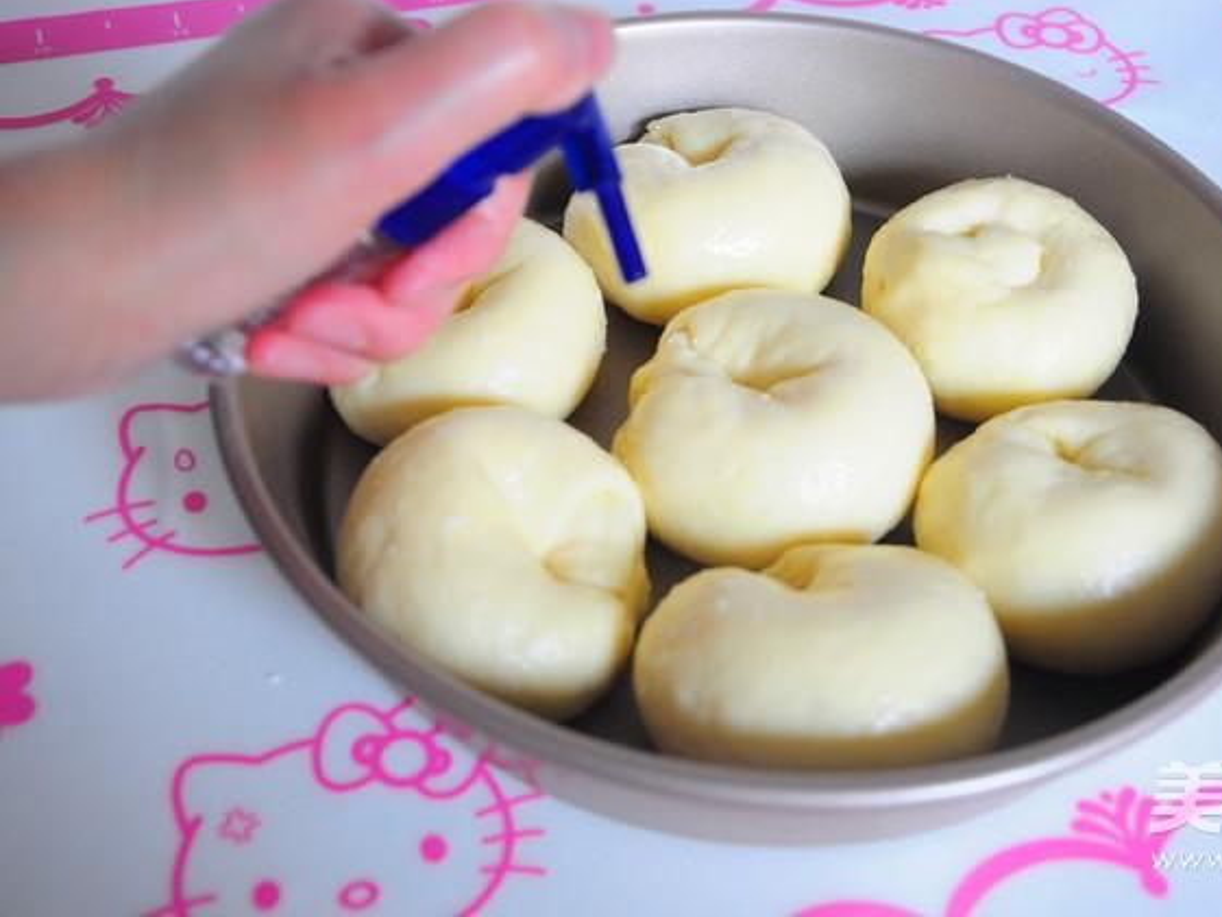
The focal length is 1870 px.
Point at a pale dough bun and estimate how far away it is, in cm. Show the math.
Pixel: (826, 663)
Endpoints: (634, 667), (1005, 658)
Size in the image = √((1005 - 634)² + (667 - 658)²) = 371 px
True size ≈ 7.0 cm
Depth = focal length · true size / size in the image = 1870 · 7.0 / 371 = 35.3 cm
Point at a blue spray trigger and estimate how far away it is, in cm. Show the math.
Pixel: (515, 160)
Endpoints: (377, 223), (619, 168)
Size in the image = √((619 - 377)² + (223 - 168)²) = 248 px
True size ≈ 4.5 cm
Depth = focal length · true size / size in the image = 1870 · 4.5 / 248 = 33.9 cm
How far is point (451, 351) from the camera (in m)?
0.409
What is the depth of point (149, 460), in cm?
41.5
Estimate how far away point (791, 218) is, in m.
0.445
